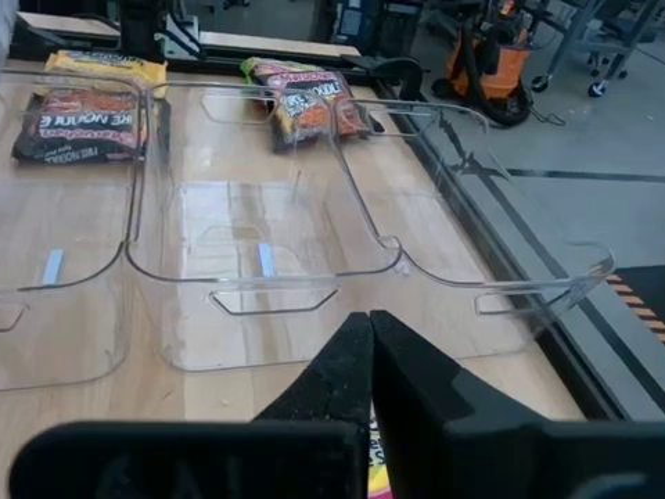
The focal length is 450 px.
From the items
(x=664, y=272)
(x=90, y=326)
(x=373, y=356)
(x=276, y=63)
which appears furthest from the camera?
(x=664, y=272)

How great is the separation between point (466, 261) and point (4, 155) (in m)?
0.488

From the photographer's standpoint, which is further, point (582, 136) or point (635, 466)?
point (582, 136)

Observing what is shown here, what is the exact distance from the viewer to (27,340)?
306 millimetres

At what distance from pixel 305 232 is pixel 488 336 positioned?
0.195 meters

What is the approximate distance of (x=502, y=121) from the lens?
281.5 centimetres

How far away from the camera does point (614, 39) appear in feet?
11.510

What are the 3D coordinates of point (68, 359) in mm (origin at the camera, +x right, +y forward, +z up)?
(-183, 302, -76)

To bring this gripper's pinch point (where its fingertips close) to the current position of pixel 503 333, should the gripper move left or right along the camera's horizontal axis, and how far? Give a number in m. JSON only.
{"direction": "right", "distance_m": 0.135}

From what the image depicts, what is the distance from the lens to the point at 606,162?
8.871ft

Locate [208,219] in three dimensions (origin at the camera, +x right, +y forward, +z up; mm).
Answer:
(-122, 435, 29)

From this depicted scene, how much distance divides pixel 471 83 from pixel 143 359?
2.794 meters

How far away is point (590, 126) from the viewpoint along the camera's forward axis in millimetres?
3069

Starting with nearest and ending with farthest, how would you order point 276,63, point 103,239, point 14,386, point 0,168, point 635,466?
point 635,466
point 14,386
point 103,239
point 0,168
point 276,63

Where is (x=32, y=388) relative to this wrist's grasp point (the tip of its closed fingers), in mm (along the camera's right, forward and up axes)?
(-203, 173, -72)

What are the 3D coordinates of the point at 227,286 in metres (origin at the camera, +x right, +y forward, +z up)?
(-0.058, 0.245, -0.020)

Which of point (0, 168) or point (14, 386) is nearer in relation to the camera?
point (14, 386)

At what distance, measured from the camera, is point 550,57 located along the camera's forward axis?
371.8cm

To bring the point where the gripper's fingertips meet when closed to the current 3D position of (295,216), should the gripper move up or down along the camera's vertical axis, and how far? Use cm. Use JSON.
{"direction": "up", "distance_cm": 5.2}

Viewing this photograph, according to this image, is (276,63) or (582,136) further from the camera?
(582,136)

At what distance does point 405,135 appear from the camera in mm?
641

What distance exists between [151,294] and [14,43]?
55.7 cm

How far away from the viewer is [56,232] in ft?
1.263

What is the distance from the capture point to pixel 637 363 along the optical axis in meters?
1.522

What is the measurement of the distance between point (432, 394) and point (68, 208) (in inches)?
17.21

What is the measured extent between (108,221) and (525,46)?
2998 mm

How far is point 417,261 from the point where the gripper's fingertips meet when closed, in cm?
34.4
